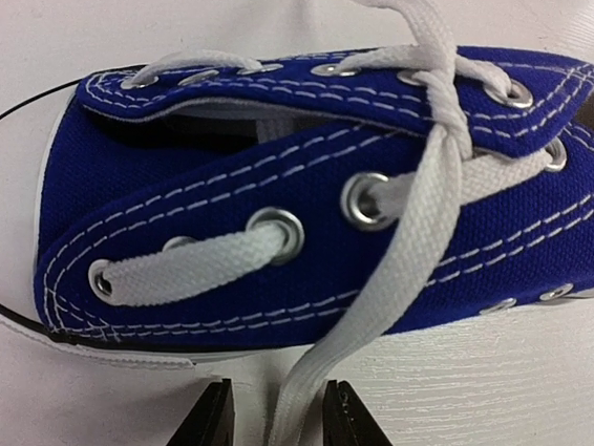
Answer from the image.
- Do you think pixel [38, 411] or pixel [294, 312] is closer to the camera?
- pixel [294, 312]
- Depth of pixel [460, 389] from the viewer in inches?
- 3.9 inches
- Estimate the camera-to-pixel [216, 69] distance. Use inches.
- 2.6 inches
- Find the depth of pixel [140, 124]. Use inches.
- 2.7 inches
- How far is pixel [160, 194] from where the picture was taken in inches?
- 2.3 inches
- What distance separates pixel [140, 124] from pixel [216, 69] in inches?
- 0.8 inches
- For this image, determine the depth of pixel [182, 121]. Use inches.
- 2.6 inches
